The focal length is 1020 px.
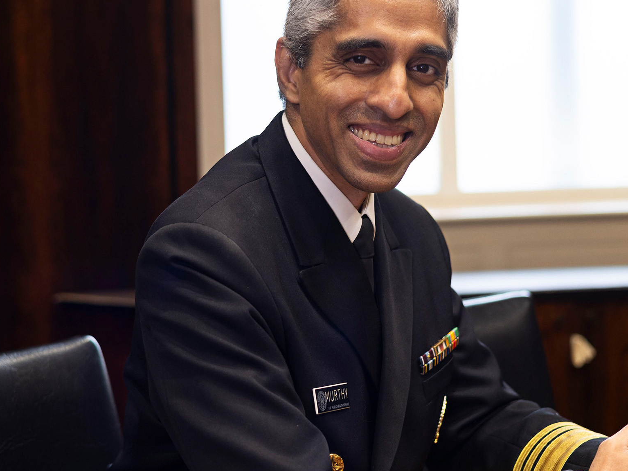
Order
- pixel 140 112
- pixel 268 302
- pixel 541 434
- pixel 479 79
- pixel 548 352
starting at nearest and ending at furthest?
pixel 268 302 → pixel 541 434 → pixel 548 352 → pixel 140 112 → pixel 479 79

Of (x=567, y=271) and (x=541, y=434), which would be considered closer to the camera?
(x=541, y=434)

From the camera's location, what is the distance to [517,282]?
309 cm

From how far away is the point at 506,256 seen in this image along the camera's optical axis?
374 cm

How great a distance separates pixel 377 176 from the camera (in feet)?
4.25

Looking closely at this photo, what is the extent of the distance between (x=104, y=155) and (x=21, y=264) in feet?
1.52

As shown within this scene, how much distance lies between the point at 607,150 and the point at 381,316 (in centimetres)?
315

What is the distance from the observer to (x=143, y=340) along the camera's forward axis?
1.14m

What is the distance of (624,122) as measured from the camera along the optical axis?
166 inches

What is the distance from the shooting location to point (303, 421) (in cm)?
108

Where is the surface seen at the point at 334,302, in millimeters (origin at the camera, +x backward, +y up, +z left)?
(-1249, -82, -25)

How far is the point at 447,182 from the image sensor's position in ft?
13.4

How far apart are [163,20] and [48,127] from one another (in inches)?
22.7

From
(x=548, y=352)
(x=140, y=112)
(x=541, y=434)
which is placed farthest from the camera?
(x=140, y=112)

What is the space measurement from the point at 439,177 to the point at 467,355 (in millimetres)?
2599

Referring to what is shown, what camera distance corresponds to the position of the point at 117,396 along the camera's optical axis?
313cm

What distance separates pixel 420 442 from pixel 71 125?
2256 millimetres

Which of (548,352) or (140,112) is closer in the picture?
(548,352)

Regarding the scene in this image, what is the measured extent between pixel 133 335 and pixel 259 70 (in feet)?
9.41

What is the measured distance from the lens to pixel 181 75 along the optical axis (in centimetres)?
355

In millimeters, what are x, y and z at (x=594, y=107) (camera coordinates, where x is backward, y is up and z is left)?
(-4198, 520, -1142)

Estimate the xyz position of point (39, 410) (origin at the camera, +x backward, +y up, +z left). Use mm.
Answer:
(-1363, -235, 371)

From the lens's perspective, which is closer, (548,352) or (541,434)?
(541,434)
